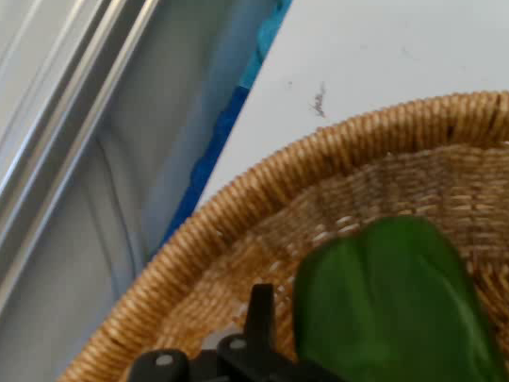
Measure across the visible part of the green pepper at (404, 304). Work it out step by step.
True span ≈ 6.0 cm
Endpoints: (294, 309), (478, 301)
Apparent span = √((478 − 294)² + (309 − 301)²) = 184 px
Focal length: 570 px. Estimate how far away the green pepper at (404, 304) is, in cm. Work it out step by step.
Depth = focal length × true span ÷ apparent span = 570 × 6.0 ÷ 184 = 18.6 cm
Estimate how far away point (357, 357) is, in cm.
17.8
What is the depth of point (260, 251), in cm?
22.1
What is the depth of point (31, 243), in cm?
38.3
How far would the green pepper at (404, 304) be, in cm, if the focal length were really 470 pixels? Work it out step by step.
Depth = focal length × true span ÷ apparent span = 470 × 6.0 ÷ 184 = 15.3 cm
